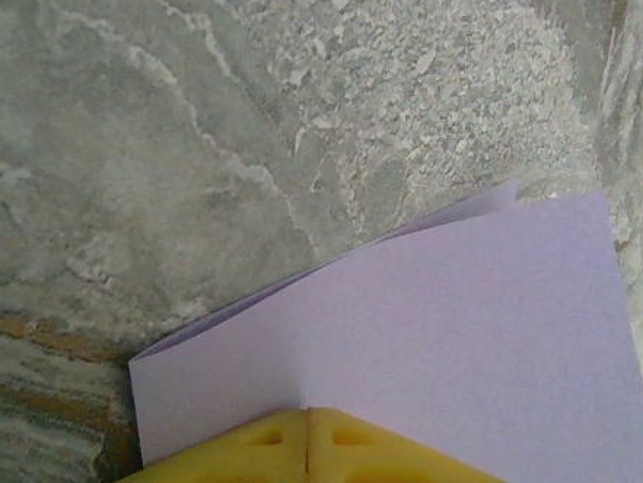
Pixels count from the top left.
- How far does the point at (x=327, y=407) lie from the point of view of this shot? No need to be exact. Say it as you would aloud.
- Ninety-six millimetres
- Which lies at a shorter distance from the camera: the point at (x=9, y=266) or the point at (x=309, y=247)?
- The point at (x=9, y=266)
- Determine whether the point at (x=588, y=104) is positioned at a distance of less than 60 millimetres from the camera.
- No
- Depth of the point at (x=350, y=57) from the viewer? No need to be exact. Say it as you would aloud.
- Eighty-four millimetres
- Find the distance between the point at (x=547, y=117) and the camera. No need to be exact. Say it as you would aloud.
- One hundred thirty-five millimetres
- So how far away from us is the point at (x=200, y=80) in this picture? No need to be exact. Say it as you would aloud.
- Sixty-seven millimetres
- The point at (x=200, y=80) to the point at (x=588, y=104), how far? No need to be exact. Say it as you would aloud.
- One hundred twenty millimetres
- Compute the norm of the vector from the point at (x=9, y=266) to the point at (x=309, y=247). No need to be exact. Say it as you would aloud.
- Forty-three millimetres
